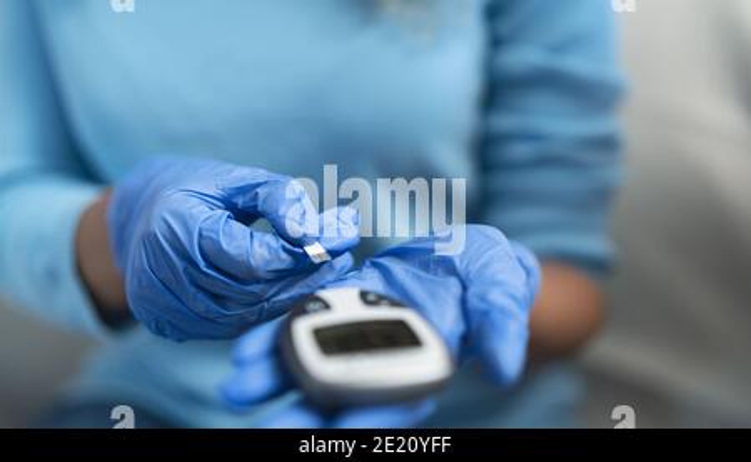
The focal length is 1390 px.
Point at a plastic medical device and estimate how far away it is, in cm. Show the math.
Pixel: (362, 349)
Endpoints: (282, 336), (453, 366)
Size in the image = √((453 − 282)² + (366 − 336)²) = 174 px
Real size ≈ 7.7 cm
Distance from the camera = focal length × real size ÷ size in the image = 1390 × 7.7 ÷ 174 = 61.5 cm
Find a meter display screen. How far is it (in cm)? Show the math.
Pixel: (366, 337)
Endpoints: (316, 339), (414, 334)
Size in the image = √((414 − 316)² + (339 − 334)²) = 98 px
Real size ≈ 4.4 cm
Distance from the camera = focal length × real size ÷ size in the image = 1390 × 4.4 ÷ 98 = 62.4 cm
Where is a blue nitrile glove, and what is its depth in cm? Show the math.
Pixel: (441, 296)
Endpoints: (231, 402), (538, 269)
Size in the image = √((538 − 231)² + (402 − 269)²) = 335 px
Real size ≈ 15.8 cm
Distance from the camera = focal length × real size ÷ size in the image = 1390 × 15.8 ÷ 335 = 65.6 cm
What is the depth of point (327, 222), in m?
0.658
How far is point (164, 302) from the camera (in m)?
0.662
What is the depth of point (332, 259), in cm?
65.9
